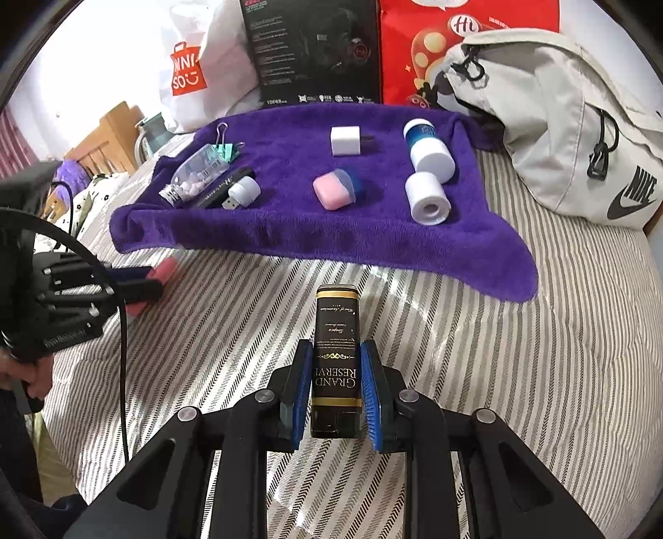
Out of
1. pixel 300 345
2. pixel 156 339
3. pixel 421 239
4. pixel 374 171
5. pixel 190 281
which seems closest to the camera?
pixel 300 345

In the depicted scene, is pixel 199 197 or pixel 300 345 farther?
pixel 199 197

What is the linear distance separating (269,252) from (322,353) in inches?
3.82

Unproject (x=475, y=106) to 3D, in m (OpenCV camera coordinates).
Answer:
(0.135, -0.171, 0.176)

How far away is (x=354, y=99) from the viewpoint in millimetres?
311

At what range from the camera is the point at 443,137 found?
23.3 centimetres

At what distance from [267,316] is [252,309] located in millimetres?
14

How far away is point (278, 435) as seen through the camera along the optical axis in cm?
6.5

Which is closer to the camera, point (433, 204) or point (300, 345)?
point (300, 345)

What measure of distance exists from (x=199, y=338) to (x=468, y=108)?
371mm

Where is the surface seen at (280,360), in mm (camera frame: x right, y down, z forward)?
(-33, 46, 143)

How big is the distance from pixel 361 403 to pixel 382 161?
215 mm

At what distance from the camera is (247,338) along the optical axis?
0.502 feet

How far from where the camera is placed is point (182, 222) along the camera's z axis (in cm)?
17.9

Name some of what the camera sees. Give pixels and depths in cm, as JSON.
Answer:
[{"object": "black-and-gold lighter", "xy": [335, 357], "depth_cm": 11.4}, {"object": "purple towel", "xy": [372, 241], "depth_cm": 14.7}, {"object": "striped bedcover", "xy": [518, 373], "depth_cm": 11.9}, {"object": "green binder clip", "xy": [225, 151], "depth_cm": 26.0}]

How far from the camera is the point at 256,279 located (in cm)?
17.7

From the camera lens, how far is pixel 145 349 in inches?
6.06

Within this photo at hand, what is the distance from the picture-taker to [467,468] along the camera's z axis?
5.5 centimetres
